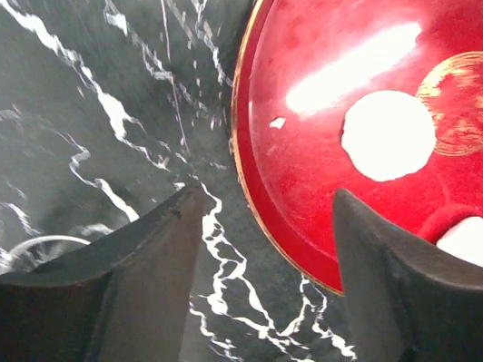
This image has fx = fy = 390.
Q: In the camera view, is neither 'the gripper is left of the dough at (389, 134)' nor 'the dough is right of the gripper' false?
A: yes
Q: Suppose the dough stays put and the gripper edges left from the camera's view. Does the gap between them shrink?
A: no
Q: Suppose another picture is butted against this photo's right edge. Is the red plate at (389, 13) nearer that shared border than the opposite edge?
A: yes
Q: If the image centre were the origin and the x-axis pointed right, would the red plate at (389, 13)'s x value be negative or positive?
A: positive
